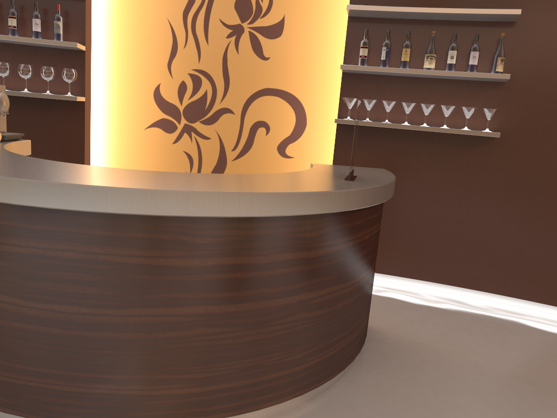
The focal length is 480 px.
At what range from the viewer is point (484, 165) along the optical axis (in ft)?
12.7

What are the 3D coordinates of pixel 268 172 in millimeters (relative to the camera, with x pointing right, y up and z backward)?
(-104, 381, -5007)

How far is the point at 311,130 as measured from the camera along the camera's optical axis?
16.1ft

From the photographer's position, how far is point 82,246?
1837 mm

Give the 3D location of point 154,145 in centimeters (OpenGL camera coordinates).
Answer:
(-129, 66, -502)

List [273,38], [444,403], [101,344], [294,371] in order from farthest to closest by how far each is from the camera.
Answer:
[273,38], [444,403], [294,371], [101,344]

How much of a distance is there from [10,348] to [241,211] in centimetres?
110

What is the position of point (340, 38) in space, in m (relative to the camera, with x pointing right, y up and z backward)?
(0.61, 1.66, -4.72)

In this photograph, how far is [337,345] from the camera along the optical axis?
2478 millimetres

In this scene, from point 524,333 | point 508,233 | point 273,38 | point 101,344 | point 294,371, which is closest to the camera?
point 101,344

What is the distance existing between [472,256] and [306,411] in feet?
7.56

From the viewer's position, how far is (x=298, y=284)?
2.16 meters

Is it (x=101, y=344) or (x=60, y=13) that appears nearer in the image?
(x=101, y=344)

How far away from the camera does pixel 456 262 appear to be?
160 inches

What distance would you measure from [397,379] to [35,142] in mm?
3513

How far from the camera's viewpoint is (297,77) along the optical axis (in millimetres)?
4813

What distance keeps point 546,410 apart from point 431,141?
2.17 metres

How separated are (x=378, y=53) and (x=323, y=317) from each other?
251cm

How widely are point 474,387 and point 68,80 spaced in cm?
373

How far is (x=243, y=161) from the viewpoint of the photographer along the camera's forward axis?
500 cm

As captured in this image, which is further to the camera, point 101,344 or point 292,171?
point 292,171

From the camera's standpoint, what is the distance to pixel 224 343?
2.03 metres

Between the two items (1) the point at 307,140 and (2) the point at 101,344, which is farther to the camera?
(1) the point at 307,140
